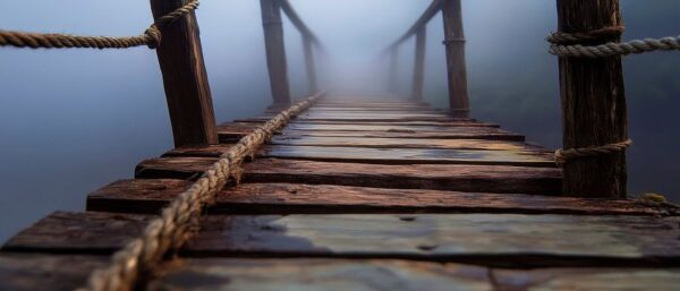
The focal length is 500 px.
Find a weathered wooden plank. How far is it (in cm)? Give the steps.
Position in the image: (350, 202)
Opposite edges: (87, 197), (677, 211)
Apparent size = √((677 - 87)² + (211 - 197)²) = 590 px
True size ≈ 111.9 cm
Distance from the camera = focal length · true size / apparent size = 500 · 111.9 / 590 = 94.8 cm
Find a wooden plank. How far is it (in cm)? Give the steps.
Position in the image: (370, 174)
Opposite edges: (138, 168), (560, 181)
Apparent size = √((560 - 138)² + (181 - 168)²) = 422 px
True size ≈ 94.7 cm
Distance from the camera = focal length · true size / apparent size = 500 · 94.7 / 422 = 112.2 cm
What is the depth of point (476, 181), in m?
1.091
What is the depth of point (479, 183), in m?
1.090
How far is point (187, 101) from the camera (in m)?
1.310
